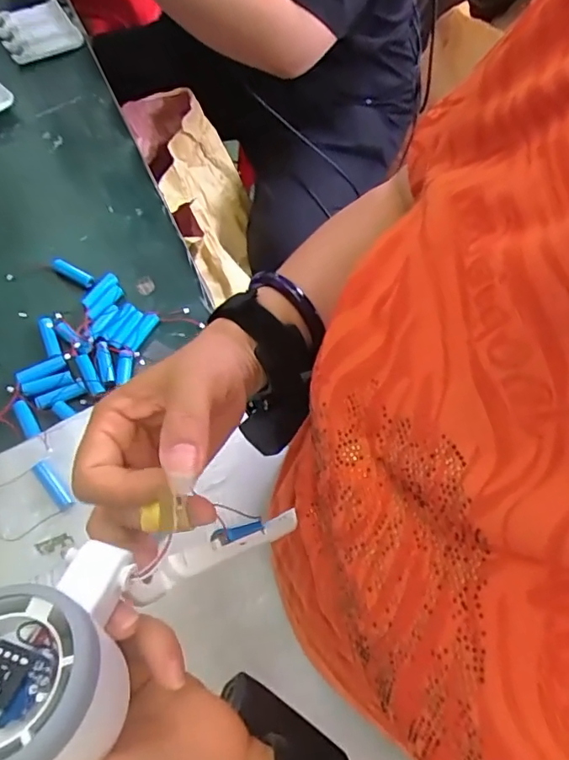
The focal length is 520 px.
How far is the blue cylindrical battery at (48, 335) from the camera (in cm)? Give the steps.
Edge pixels: (43, 317), (55, 357)
True size: about 4.5 cm
Apparent size = sqrt((55 - 43)^2 + (357 - 317)^2) = 42 px
Distance from the camera = focal length * true size / apparent size = 520 * 4.5 / 42 = 55.7 cm
